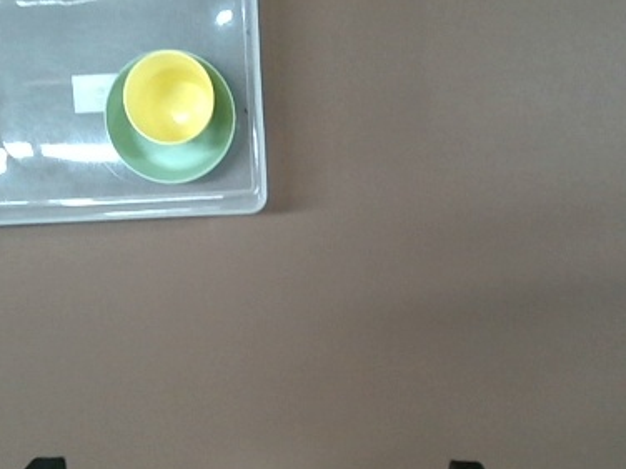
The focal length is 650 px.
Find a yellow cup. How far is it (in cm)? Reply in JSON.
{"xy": [168, 95], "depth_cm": 57.2}
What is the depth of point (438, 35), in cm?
62.3
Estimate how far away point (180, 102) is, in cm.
57.7
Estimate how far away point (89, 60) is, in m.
0.623
